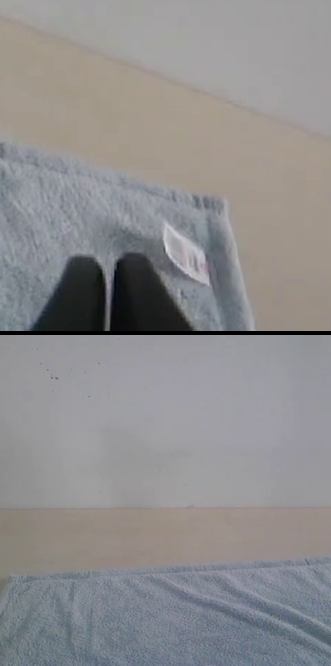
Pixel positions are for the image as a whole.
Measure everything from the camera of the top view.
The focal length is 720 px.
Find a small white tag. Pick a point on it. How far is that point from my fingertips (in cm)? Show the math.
Where the fingertips would meet: at (112, 305), depth: about 12.0 cm
Small white tag: at (186, 252), depth: about 51.2 cm
Forward = object depth - fingertip depth = 51.2 - 12.0 = 39.2 cm
Right of the fingertips: about 5.1 cm
Down from the fingertips: about 6.7 cm
Straight-line distance = sqrt(forward^2 + right^2 + down^2) = sqrt(39.2^2 + 5.1^2 + 6.7^2) = 40.1 cm
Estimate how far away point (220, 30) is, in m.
0.659
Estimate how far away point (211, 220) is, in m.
0.556
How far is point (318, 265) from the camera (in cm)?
55.9
